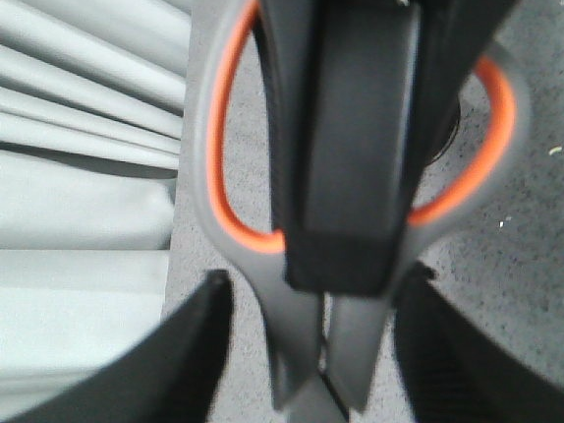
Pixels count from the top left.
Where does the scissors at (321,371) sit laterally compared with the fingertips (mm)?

2 mm right

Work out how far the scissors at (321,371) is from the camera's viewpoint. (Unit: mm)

122 mm

